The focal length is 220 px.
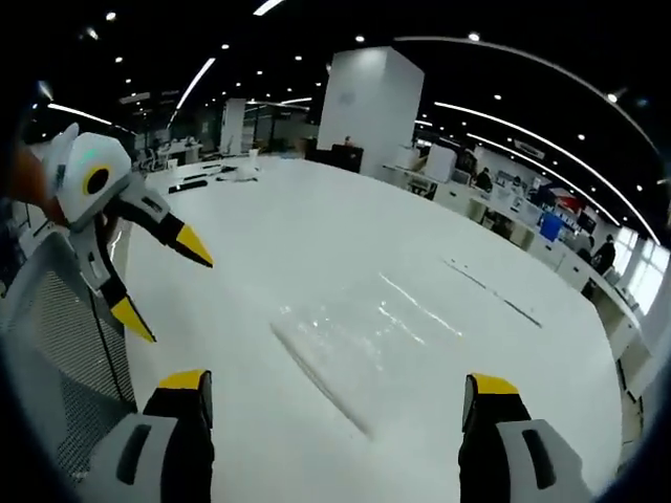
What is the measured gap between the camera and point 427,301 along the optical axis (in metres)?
0.336

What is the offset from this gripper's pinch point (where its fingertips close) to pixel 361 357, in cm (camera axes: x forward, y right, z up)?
(10.3, 1.6, -4.3)

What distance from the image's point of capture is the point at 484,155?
422.7 cm

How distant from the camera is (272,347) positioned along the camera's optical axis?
0.729ft

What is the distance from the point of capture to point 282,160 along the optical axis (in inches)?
54.79

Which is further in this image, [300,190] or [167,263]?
[300,190]

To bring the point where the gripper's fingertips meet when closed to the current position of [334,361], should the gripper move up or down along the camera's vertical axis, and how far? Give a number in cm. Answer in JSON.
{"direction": "down", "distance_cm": 4.3}

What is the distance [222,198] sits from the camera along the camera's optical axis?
0.591 meters

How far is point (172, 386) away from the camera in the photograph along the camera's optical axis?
0.062 metres

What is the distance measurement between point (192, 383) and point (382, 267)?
1.193 feet

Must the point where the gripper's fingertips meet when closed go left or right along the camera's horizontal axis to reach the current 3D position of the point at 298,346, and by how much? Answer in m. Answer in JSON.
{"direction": "left", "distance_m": 0.053}

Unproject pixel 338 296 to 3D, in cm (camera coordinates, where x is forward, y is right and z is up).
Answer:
(31.3, 0.2, -3.9)

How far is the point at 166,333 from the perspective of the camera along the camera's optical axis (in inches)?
7.74

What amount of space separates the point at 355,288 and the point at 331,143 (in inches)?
109.19

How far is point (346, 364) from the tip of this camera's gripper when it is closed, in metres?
0.104

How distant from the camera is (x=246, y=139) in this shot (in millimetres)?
4807

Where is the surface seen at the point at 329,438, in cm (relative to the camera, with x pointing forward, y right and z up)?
(15.0, -0.6, -14.6)

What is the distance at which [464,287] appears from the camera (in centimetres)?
39.1

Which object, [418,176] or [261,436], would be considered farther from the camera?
[418,176]

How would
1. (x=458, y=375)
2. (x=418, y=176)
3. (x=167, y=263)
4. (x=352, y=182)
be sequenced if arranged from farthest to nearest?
(x=418, y=176) > (x=352, y=182) > (x=167, y=263) > (x=458, y=375)

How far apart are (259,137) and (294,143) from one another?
3.136 feet

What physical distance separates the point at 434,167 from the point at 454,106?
2.754m

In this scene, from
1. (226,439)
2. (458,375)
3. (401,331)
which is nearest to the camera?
(226,439)

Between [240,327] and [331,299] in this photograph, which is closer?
[240,327]

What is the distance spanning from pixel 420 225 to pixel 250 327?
586 millimetres

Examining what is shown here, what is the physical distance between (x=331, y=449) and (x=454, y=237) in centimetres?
67.2

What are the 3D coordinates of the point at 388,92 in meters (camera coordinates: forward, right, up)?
(2.021, 0.636, 2.157)
